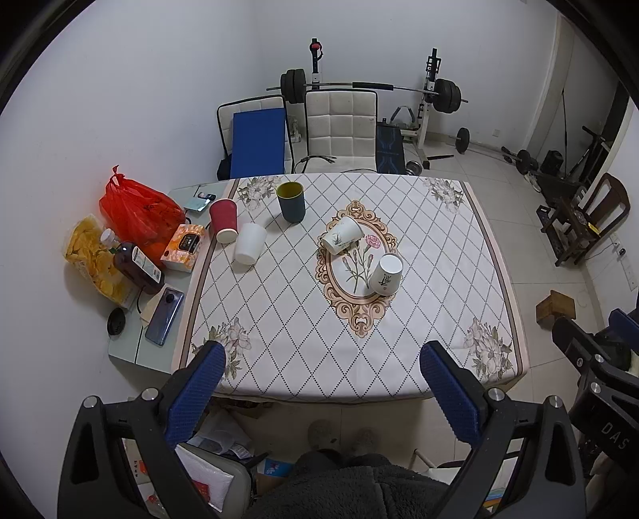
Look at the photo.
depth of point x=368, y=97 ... 1096 mm.
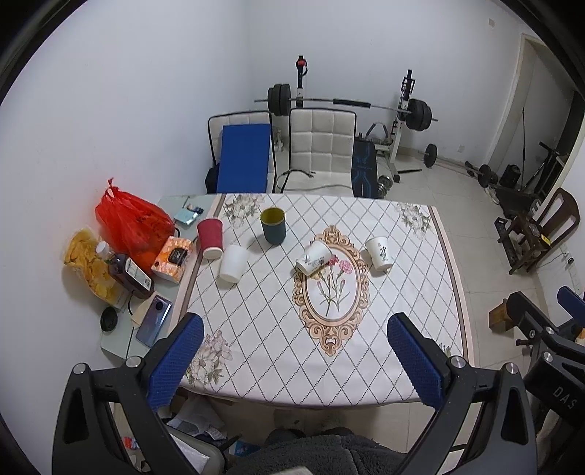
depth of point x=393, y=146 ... 2052 mm.
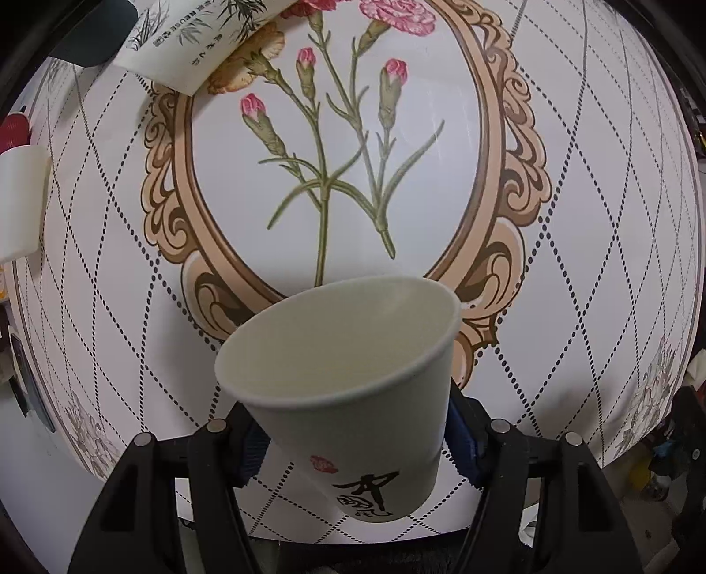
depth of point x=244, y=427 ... 77 mm.
